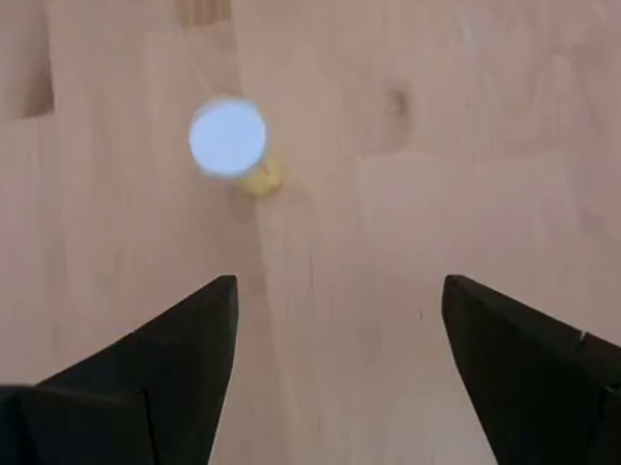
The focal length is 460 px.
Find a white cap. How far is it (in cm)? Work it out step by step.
Location: (229, 142)
Edge pixels: (228, 99), (228, 177)
Size in pixels = 177 - 99 = 78 px
Physical size: about 2.6 cm
Distance from the camera = focal length * physical size / size in pixels = 460 * 2.6 / 78 = 15.3 cm
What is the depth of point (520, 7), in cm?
20.8
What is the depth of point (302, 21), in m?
0.216
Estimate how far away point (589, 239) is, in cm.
19.4
